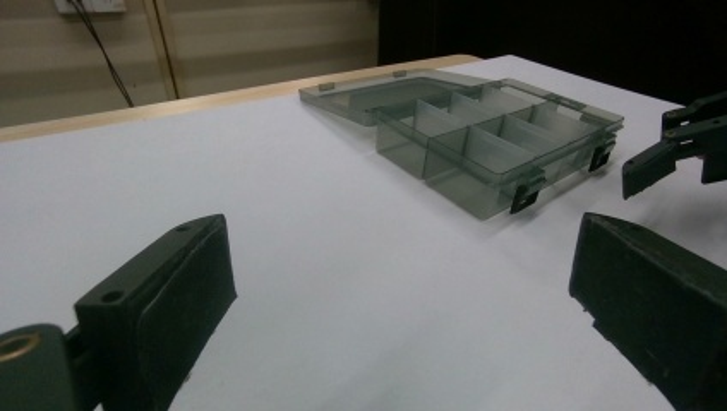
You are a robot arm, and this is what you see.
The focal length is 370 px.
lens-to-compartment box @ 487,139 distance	29.6 centimetres.
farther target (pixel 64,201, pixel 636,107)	Pixel 636,107.
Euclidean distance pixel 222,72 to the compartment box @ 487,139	144.6 centimetres.
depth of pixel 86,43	114.2 centimetres.
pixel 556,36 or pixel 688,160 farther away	Pixel 556,36.
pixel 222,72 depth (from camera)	148.5 centimetres.
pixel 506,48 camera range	118.6 centimetres.
